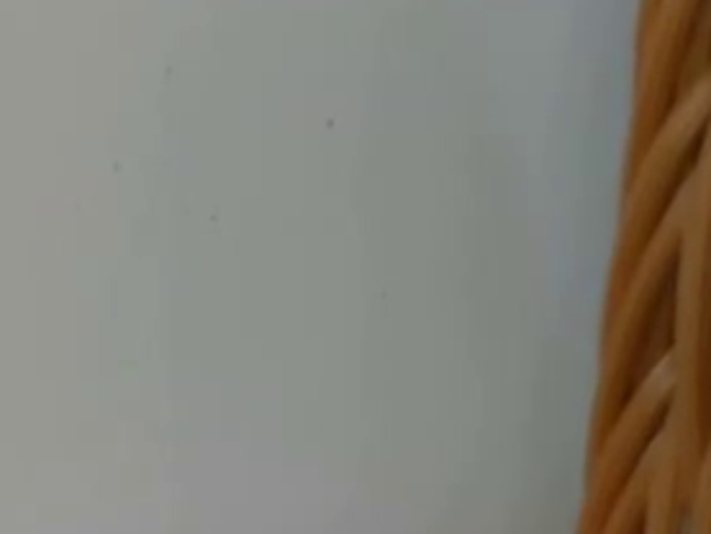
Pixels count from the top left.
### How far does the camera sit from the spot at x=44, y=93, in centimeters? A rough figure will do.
Estimated at 22 cm.

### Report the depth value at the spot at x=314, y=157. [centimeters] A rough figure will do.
The spot at x=314, y=157 sits about 24 cm away.

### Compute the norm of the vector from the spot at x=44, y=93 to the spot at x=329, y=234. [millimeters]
Somewhere around 52 mm.

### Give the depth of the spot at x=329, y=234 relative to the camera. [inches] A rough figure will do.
Maybe 10 in.

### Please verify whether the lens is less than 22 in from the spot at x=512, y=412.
yes

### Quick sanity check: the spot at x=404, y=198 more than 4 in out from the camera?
yes

